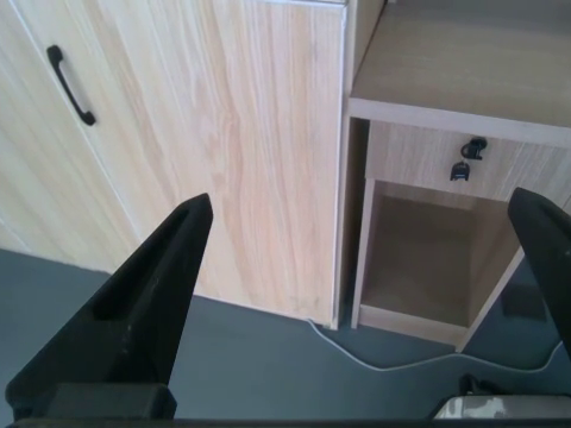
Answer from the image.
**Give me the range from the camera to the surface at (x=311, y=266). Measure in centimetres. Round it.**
Roughly 81 centimetres.

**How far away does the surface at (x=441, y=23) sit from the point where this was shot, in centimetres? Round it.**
Roughly 64 centimetres.

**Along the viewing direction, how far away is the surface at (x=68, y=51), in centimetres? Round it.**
Roughly 59 centimetres.

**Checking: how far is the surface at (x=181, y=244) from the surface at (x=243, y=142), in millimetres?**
Roughly 516 millimetres.

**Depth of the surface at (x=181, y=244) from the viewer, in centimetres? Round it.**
Roughly 11 centimetres.

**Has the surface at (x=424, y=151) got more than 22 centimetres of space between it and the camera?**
Yes.

